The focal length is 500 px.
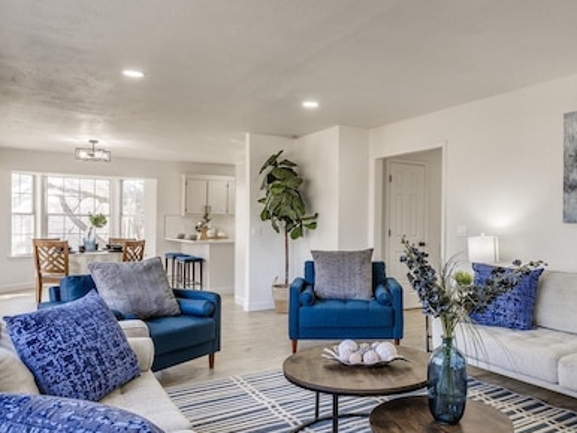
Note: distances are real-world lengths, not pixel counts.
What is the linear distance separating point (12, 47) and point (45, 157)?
18.2 ft

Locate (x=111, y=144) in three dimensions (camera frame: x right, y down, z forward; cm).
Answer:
(-263, -108, 791)

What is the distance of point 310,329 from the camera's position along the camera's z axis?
14.0 ft

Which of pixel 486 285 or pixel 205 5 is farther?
pixel 205 5

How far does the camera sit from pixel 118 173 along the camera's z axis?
929 centimetres

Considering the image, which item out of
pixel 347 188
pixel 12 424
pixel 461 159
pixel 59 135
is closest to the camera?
pixel 12 424

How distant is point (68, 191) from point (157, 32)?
677 centimetres

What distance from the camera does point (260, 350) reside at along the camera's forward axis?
4573 millimetres

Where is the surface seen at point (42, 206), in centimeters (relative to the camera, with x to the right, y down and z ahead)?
(-415, -15, 907)

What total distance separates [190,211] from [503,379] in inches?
283

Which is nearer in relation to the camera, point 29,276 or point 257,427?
point 257,427

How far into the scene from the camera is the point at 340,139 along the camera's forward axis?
19.6 ft

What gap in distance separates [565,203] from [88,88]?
4.21 metres

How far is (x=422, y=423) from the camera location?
1.97 m

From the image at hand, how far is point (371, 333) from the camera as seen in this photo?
4.19 meters

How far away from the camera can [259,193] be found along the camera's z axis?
21.9ft

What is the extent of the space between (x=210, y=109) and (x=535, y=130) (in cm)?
321

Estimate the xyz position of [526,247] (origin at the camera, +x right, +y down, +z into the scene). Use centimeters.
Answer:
(208, 27, 411)

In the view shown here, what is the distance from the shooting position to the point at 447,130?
499cm

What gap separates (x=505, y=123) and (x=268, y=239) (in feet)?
11.4

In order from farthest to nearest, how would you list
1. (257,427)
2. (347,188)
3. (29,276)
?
(29,276)
(347,188)
(257,427)

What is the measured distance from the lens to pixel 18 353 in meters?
2.00

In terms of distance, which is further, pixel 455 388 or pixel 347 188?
pixel 347 188
